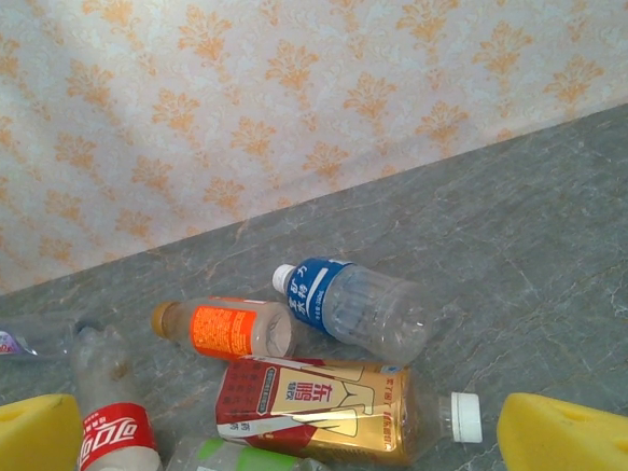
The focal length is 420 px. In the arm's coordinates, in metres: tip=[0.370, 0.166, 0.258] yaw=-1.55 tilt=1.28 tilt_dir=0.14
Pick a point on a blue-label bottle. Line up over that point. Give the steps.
Blue-label bottle: at (353, 307)
Going straight down, the gripper lands: below the picture
Offset right in the picture ~ -0.016 m
Offset up in the picture ~ 0.165 m
Picture right, in the arm's axes = (cos(yaw), sin(yaw)) = (cos(-1.55), sin(-1.55)) = (0.021, -1.000)
Picture up, in the arm's axes = (-sin(yaw), cos(yaw)) = (1.000, 0.021)
Move = offset right * picture right + offset up * picture up = -0.016 * (0.021, -1.000) + 0.165 * (1.000, 0.021) = (0.165, 0.019) m
Goal = tip + move = (0.370, 0.166) + (0.165, 0.019) = (0.535, 0.185) m
Length of the move = sqrt(0.165**2 + 0.019**2) = 0.166 m
Already lined up (within 0.02 m)? 0.166 >= 0.02, so no
